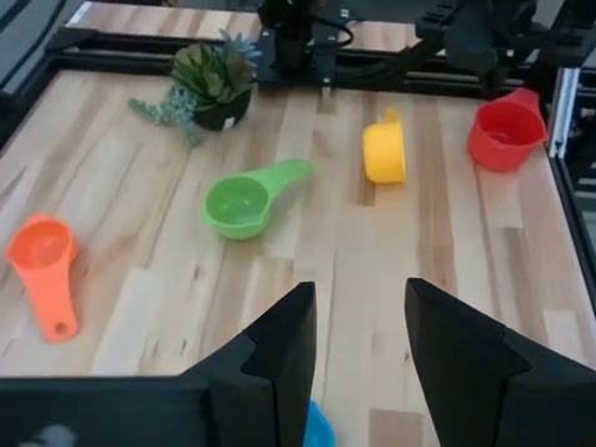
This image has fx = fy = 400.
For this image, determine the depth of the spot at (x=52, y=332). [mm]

approximately 404 mm

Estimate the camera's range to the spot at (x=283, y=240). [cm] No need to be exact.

approximately 46 cm

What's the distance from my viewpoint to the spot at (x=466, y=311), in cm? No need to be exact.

approximately 8 cm

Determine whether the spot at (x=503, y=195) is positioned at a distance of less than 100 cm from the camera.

yes

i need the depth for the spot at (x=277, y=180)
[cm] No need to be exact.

approximately 46 cm

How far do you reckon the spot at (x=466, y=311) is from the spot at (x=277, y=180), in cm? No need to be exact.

approximately 39 cm

